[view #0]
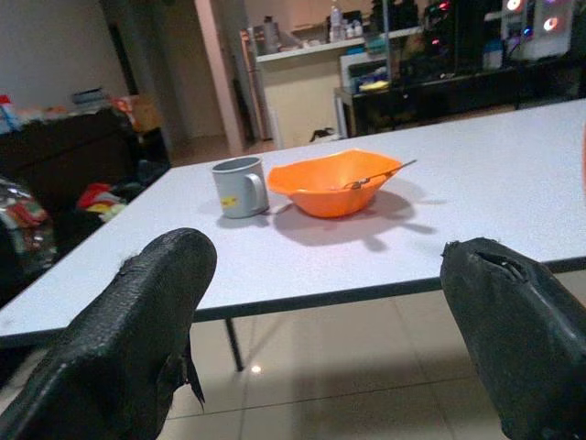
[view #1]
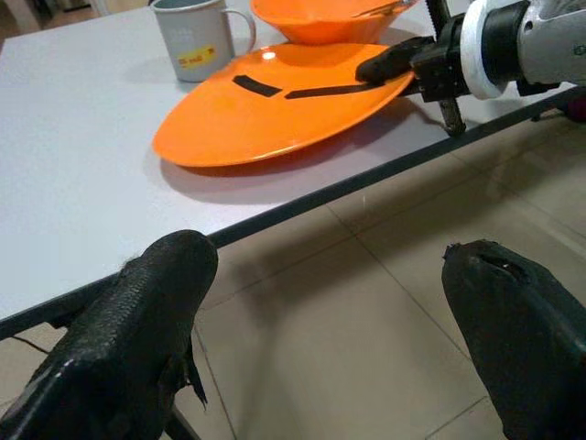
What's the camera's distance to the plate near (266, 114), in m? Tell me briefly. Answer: I'd say 0.332 m.
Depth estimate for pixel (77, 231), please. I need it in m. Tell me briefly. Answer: Roughly 0.262 m.
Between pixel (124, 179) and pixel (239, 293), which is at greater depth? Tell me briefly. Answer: Pixel (239, 293) sits farther back.
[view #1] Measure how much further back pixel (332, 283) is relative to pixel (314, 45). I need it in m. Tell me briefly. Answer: Roughly 0.512 m.
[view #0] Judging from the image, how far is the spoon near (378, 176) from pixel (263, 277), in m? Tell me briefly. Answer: They're about 0.201 m apart.
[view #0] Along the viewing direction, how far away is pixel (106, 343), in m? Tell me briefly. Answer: That's 0.056 m.
